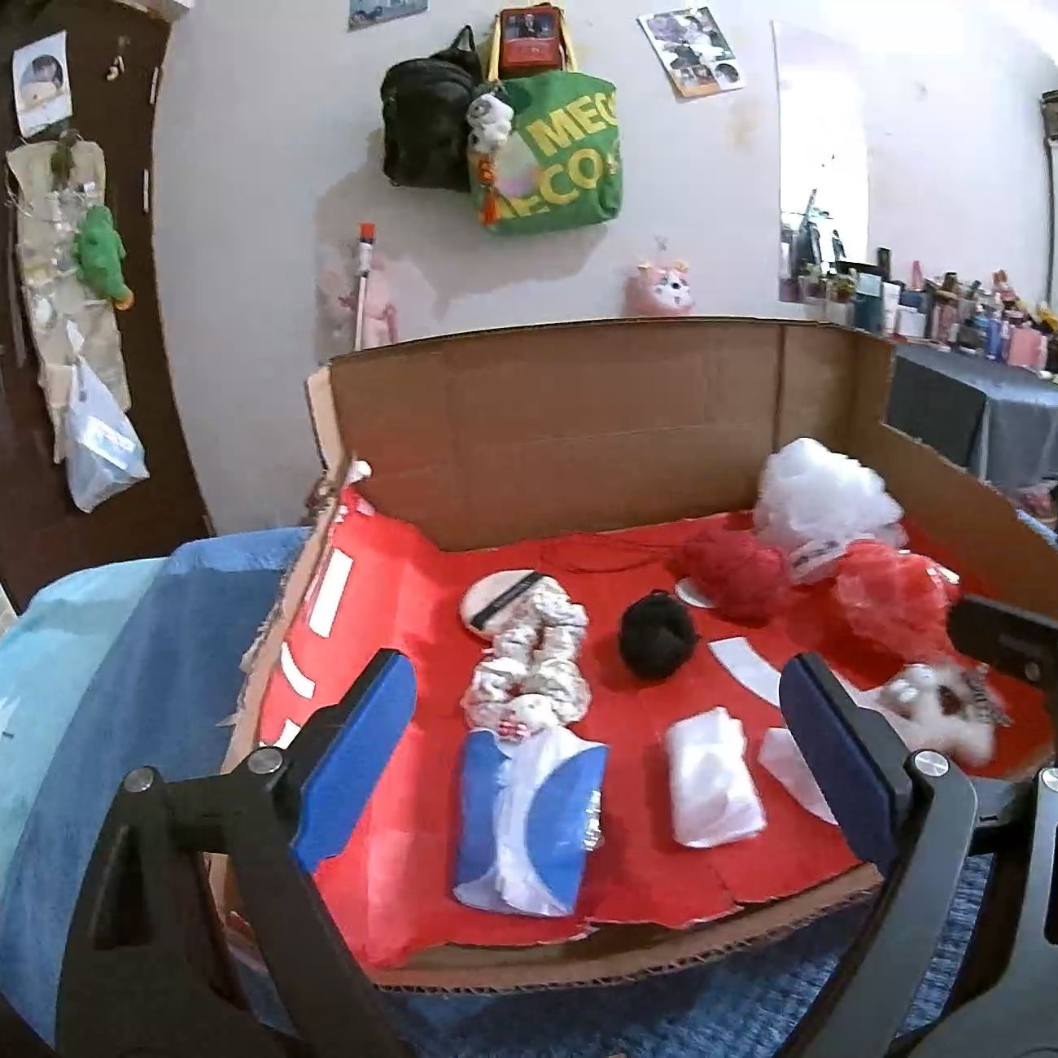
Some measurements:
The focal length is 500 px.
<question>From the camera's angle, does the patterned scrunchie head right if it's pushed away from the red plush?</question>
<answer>no</answer>
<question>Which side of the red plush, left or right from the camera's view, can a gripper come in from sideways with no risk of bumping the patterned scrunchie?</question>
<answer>right</answer>
